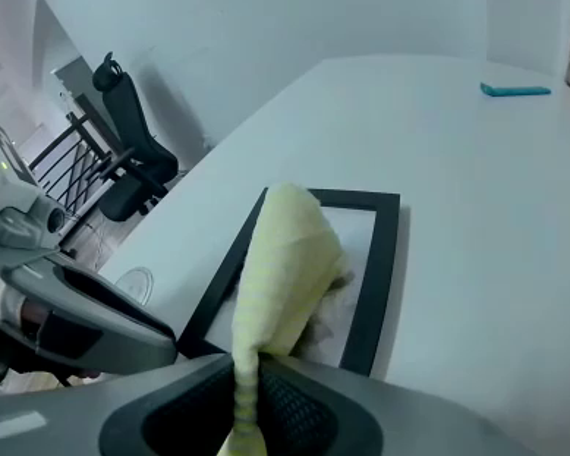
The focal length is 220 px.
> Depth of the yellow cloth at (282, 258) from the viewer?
About 10.8 cm
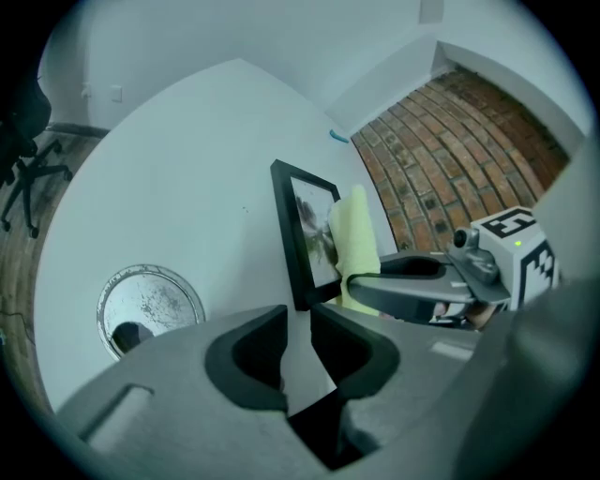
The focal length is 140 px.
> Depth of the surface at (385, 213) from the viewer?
About 44.5 cm
